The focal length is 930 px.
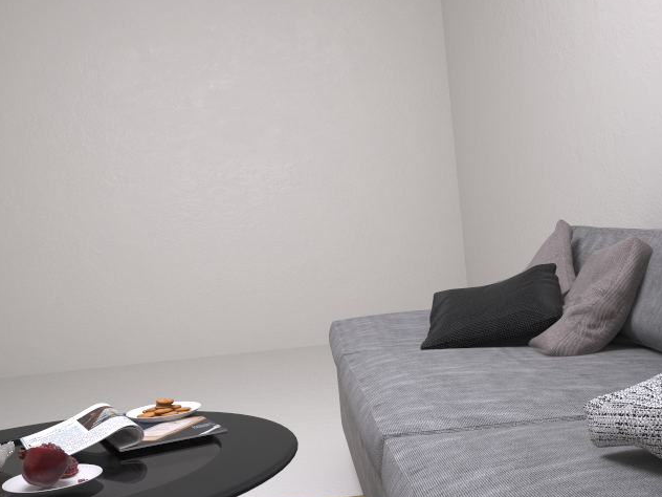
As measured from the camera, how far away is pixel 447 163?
660 centimetres

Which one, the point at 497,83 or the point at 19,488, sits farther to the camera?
the point at 497,83

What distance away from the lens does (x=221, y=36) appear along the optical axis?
6.49 meters

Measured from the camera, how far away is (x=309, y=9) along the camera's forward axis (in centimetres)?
652

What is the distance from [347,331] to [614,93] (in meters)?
1.37

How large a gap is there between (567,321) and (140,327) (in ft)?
14.8

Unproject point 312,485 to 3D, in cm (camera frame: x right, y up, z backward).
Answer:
(-6, -78, -309)

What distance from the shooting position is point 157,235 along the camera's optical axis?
21.3ft

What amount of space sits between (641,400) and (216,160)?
540cm

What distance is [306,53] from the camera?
21.4ft

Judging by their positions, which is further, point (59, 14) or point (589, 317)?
point (59, 14)

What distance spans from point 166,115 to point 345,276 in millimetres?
1686

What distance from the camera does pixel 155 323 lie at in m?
6.51

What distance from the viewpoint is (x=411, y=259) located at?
6.60m

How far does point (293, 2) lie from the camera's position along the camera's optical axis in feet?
21.4

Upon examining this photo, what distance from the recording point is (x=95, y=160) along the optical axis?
646 cm

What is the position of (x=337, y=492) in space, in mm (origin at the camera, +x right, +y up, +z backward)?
(23, -774, -2995)

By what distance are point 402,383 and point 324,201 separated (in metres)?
4.36

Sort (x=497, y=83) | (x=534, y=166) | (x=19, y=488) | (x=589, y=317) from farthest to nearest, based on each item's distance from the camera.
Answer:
(x=497, y=83) > (x=534, y=166) > (x=589, y=317) > (x=19, y=488)

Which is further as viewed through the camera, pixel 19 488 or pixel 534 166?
pixel 534 166

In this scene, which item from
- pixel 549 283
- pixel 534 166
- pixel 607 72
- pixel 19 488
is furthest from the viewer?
pixel 534 166

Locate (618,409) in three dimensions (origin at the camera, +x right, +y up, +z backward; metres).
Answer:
(0.42, -0.23, -1.35)

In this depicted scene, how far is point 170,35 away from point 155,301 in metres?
1.86
